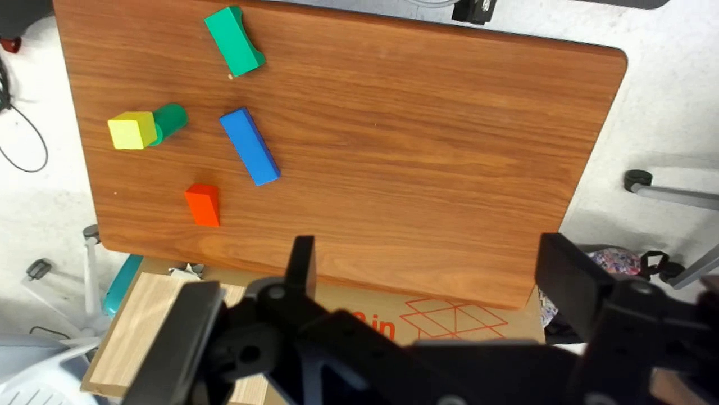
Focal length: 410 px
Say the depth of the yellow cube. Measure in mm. It's roughly 407 millimeters from the lens.
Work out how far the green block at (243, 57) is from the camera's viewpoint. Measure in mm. Its depth is about 409 millimeters.
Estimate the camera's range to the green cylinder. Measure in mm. It's roughly 453 millimeters from the lens.
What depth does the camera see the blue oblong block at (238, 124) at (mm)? It's about 462 millimeters away.
